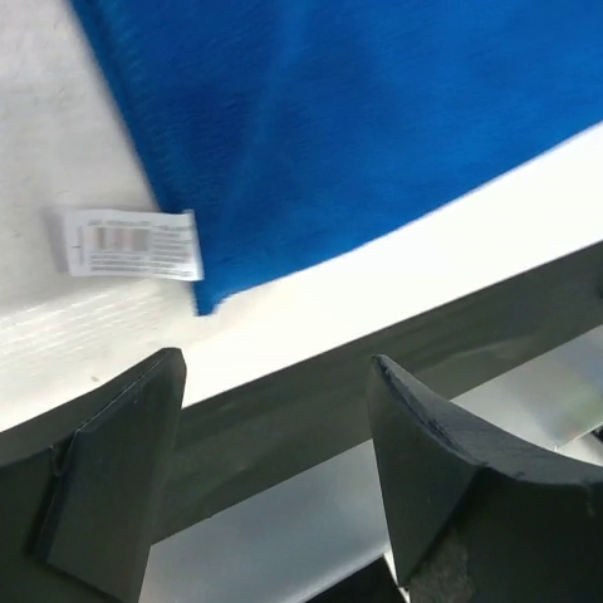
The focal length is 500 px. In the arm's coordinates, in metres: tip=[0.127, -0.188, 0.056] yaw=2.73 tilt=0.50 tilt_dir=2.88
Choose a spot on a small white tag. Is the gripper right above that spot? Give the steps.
Small white tag: pixel (109, 241)
Going straight down, the gripper lands at: (220, 277)
Error right in the picture ≈ -0.032 m
Error up in the picture ≈ 0.025 m
Picture right, in the arm's axes = (cos(yaw), sin(yaw)) = (cos(2.73), sin(2.73)) = (-0.916, 0.400)
Picture up, in the arm's axes = (-sin(yaw), cos(yaw)) = (-0.400, -0.916)
Move = error right × picture right + error up × picture up = -0.032 × (-0.916, 0.400) + 0.025 × (-0.400, -0.916) = (0.019, -0.036) m
Target = tip + move = (0.127, -0.188) + (0.019, -0.036) = (0.146, -0.224) m
Length of the move = √(0.019² + (-0.036)²) = 0.041 m
Lined up (within 0.02 m)? 0.041 ≥ 0.02, so no
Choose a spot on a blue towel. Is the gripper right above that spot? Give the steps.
Blue towel: pixel (310, 124)
Going straight down, the gripper lands at: (220, 277)
Error right in the picture ≈ 0.035 m
Error up in the picture ≈ 0.050 m
Picture right, in the arm's axes = (cos(yaw), sin(yaw)) = (cos(2.73), sin(2.73)) = (-0.916, 0.400)
Picture up, in the arm's axes = (-sin(yaw), cos(yaw)) = (-0.400, -0.916)
Move = error right × picture right + error up × picture up = 0.035 × (-0.916, 0.400) + 0.050 × (-0.400, -0.916) = (-0.052, -0.032) m
Target = tip + move = (0.127, -0.188) + (-0.052, -0.032) = (0.075, -0.220) m
Length of the move = √((-0.052)² + (-0.032)²) = 0.061 m
Lined up (within 0.02 m)? 0.061 ≥ 0.02, so no
